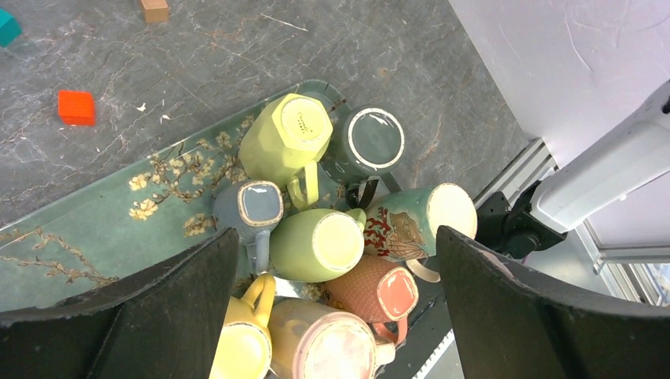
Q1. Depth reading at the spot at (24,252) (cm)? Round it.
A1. 30cm.

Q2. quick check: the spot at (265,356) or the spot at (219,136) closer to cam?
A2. The spot at (265,356).

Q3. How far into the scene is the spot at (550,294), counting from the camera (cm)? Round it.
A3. 7cm.

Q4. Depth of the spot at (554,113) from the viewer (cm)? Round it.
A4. 68cm.

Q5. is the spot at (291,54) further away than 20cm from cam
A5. Yes.

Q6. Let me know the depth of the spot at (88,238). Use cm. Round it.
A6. 32cm.

